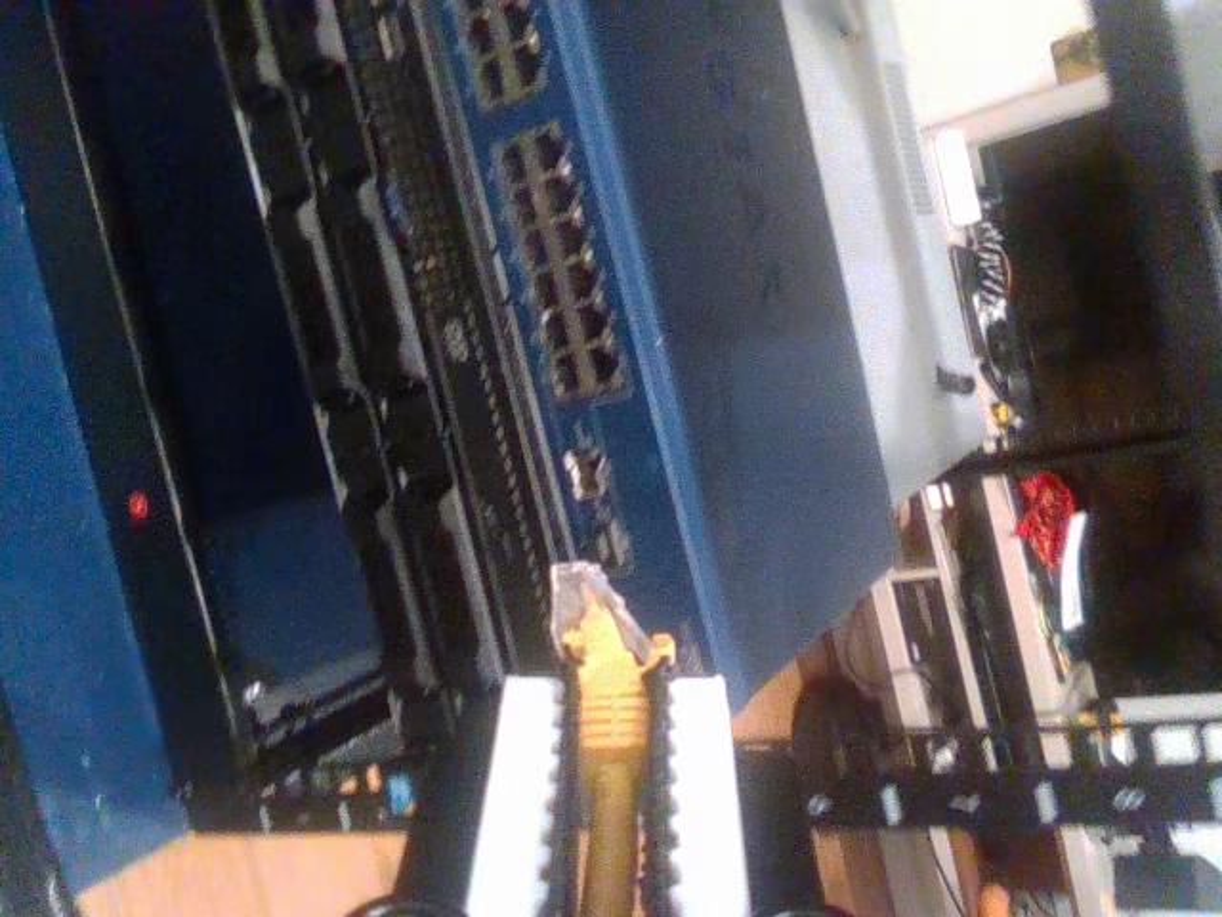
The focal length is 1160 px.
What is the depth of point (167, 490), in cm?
47.5
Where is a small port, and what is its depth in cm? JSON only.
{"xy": [587, 467], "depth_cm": 38.6}
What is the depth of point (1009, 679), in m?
2.427
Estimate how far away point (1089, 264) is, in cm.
260.8
